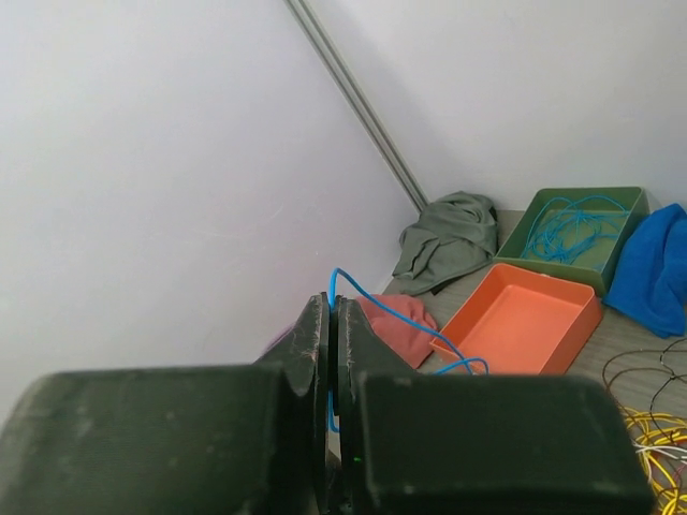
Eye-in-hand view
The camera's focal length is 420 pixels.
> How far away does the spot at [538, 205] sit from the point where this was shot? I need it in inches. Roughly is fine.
32
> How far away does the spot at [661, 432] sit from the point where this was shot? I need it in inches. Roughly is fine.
19
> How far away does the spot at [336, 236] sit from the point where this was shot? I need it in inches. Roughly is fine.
38
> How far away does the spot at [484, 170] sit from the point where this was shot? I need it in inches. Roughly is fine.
35
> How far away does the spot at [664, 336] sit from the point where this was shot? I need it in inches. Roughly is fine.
22
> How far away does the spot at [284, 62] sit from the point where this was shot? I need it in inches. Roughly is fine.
33
